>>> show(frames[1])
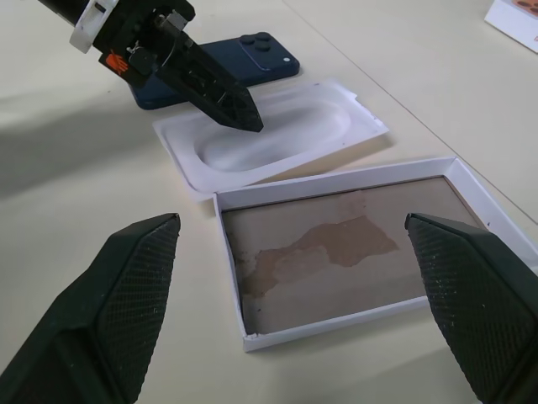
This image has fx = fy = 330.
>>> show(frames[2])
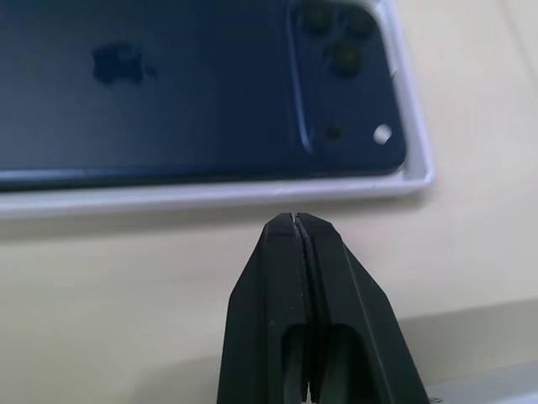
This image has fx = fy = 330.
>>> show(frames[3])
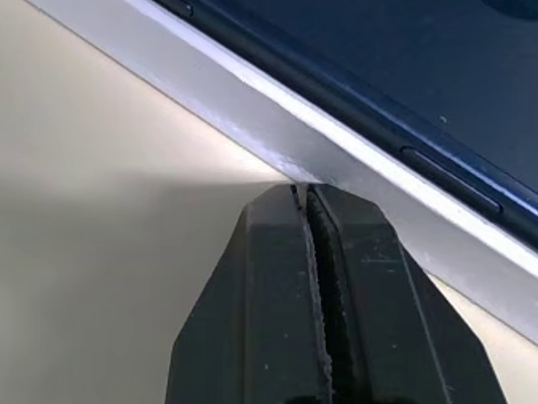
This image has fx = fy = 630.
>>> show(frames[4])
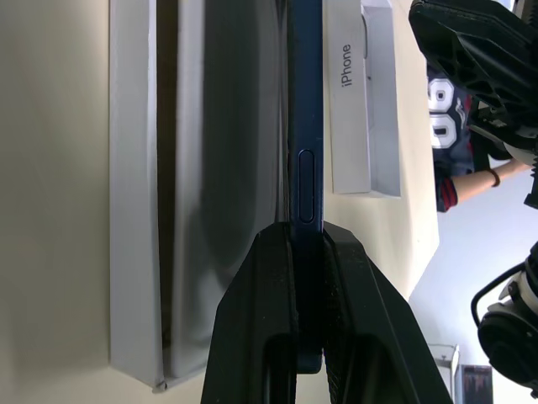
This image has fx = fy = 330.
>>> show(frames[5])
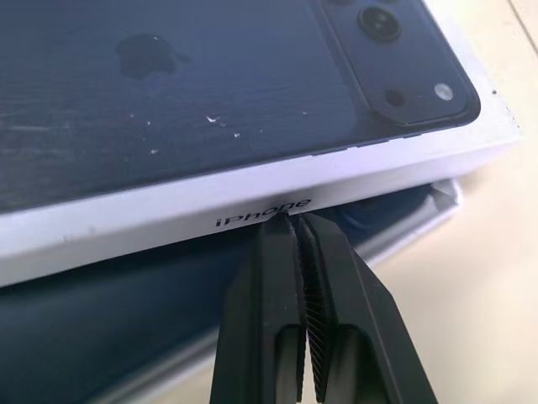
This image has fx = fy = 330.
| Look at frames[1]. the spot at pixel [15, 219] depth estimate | 8.6 inches. |
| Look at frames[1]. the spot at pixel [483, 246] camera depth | 2.8 inches. |
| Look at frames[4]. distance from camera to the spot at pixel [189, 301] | 3.9 inches. |
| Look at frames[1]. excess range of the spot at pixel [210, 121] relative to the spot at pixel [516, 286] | 8.3 inches. |
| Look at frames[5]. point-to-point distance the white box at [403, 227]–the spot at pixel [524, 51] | 6.7 inches. |
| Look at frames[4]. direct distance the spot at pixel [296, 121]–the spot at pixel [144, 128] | 1.9 inches. |
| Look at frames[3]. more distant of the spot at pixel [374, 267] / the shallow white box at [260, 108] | The shallow white box at [260, 108]. |
